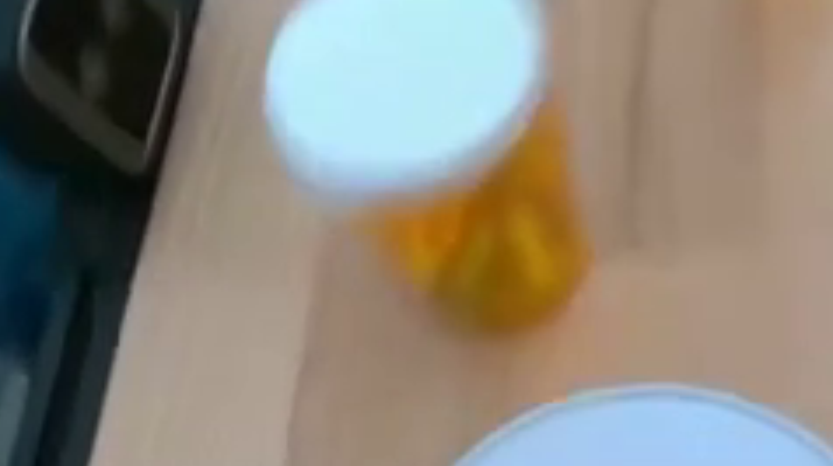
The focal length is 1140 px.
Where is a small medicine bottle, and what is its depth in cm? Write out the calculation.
Location: (407, 78)
Edges: (287, 166), (558, 114)
Span in pixels = √((558 − 287)² + (166 − 114)²) = 276 px
Actual span ≈ 4.4 cm
Distance from the camera = focal length × actual span ÷ span in pixels = 1140 × 4.4 ÷ 276 = 18.2 cm
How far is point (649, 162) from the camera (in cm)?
23.6
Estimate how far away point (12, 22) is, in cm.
22.0
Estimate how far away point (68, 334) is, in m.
0.255
